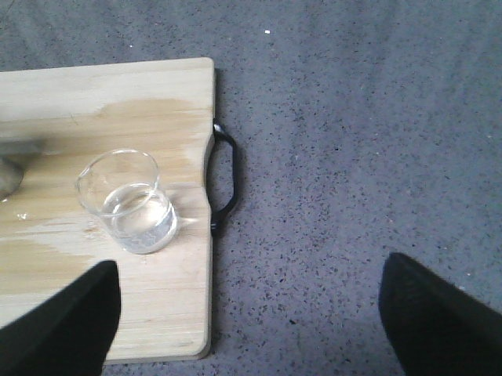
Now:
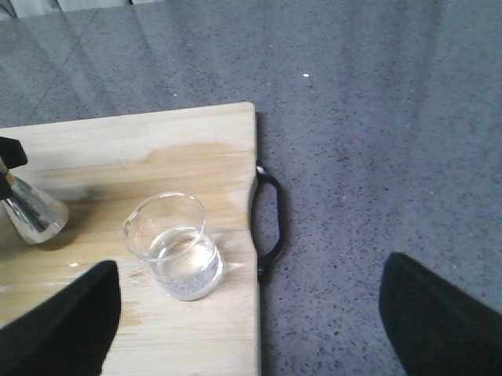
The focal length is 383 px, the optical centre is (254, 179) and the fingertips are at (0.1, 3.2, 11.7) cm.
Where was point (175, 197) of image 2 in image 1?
[128, 153]
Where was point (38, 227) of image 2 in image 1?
out of view
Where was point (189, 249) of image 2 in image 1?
[143, 204]
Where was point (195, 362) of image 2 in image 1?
[150, 309]
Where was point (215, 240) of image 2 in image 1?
[169, 197]
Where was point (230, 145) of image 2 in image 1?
[187, 102]
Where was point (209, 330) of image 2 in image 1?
[163, 281]
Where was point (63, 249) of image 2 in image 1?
[13, 205]
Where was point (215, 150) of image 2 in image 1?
[171, 107]
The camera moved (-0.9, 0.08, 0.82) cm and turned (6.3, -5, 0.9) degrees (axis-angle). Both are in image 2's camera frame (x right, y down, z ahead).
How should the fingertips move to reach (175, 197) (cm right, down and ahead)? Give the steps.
Same point in image 1: (128, 153)
Lens distortion: small, but the parallax is too slight for a reliable depth
Depth ~ 24.8 cm
Right of the camera = (x - centre x) * depth / focal length = (175 - 254) * 24.8 / 383 = -5.1 cm
Down from the camera = (y - centre y) * depth / focal length = (197 - 179) * 24.8 / 383 = 1.2 cm
From the fingertips = (right, down, depth) - fingertips = (-5.1, 1.2, 24.8) - (0.1, 3.2, 11.7) = (-5.2, -2.0, 13.1) cm
Between the fingers? no
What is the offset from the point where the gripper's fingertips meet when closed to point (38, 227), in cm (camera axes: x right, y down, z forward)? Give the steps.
Same point in image 1: out of view, so can't triangulate
Depth ~ 28.6 cm
Right of the camera ~ -15.9 cm
Down from the camera ~ 3.5 cm
From the fingertips = (right, down, depth) - fingertips = (-15.9, 3.5, 28.6) - (0.1, 3.2, 11.7) = (-16.0, 0.3, 16.9) cm
Between the fingers? no
